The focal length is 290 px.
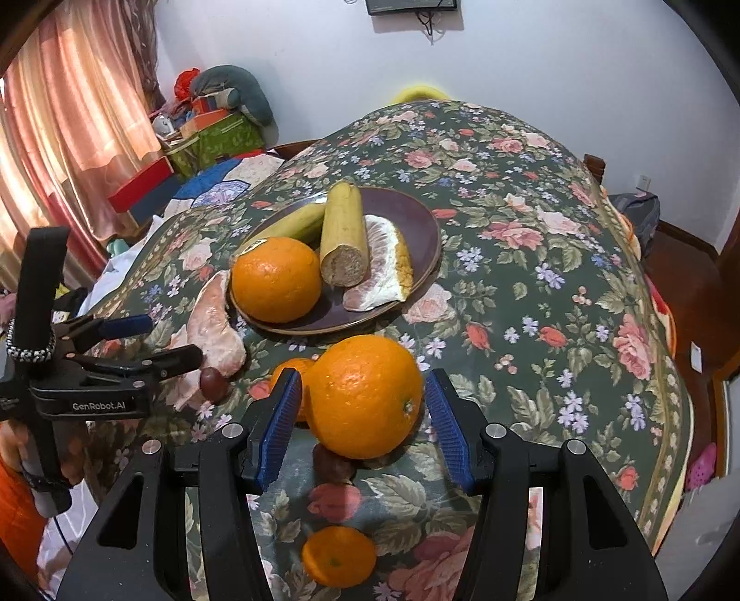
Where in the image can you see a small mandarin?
(301, 365)

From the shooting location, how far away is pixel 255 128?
142.6 cm

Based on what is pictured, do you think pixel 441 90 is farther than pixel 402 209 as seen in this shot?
Yes

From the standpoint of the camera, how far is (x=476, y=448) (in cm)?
6.8

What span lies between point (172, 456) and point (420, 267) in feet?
0.630

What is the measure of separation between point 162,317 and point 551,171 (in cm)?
56.1

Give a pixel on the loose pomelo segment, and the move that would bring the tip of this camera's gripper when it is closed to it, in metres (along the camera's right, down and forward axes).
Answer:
(215, 324), offset (-0.111, -0.023, 0.066)

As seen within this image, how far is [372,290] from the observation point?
0.199m

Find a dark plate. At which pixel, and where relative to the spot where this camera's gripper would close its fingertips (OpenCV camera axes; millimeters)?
[412, 217], offset (46, -118, 125)

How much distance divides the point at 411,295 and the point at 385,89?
140.7 centimetres

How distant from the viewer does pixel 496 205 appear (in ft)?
0.936

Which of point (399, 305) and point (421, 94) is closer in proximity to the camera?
point (399, 305)

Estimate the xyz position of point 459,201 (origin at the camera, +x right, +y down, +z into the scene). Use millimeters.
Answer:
(113, -121, 302)

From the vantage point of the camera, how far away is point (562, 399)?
14.7cm

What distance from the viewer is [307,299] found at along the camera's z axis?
195 mm

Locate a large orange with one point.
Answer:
[366, 393]

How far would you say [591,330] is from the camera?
17.2 cm

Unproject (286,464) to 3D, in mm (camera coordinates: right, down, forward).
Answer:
(-43, 91, 143)

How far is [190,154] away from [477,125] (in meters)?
1.529

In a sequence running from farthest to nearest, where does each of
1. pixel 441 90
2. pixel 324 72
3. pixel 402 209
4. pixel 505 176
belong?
1. pixel 324 72
2. pixel 441 90
3. pixel 505 176
4. pixel 402 209

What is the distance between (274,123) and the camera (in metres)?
1.445
